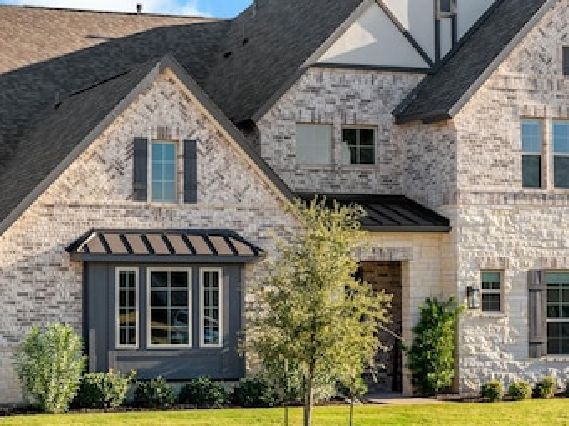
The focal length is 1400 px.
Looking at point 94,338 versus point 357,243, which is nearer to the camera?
point 357,243

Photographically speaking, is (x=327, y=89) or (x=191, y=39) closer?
(x=327, y=89)

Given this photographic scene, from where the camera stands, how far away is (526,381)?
31.5 meters

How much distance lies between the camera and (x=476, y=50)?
3320cm

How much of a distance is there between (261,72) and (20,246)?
9734 millimetres

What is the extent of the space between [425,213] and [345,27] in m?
4.84

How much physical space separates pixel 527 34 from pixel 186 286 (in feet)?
33.4

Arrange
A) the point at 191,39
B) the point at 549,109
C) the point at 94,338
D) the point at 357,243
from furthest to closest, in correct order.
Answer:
the point at 191,39 → the point at 549,109 → the point at 94,338 → the point at 357,243

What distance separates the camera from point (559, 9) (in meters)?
32.8

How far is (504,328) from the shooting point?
3162 cm

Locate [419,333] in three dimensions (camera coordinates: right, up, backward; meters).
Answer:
(2.93, -2.63, -30.88)

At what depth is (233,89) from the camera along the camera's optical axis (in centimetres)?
3575

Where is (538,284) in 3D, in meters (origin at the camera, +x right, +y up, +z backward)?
(5.71, -1.62, -32.10)

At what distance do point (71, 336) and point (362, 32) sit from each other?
11338 mm

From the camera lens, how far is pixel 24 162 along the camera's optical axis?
100ft

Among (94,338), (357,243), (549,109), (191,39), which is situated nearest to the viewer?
(357,243)

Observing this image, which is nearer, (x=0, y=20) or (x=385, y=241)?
(x=385, y=241)

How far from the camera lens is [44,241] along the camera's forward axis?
2766 cm

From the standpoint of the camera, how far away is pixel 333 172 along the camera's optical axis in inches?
1318

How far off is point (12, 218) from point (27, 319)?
206 cm

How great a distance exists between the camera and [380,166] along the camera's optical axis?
111ft

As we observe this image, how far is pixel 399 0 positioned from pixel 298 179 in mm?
5006

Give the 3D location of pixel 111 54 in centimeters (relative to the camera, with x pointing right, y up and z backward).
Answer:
(-470, 432, -3788)
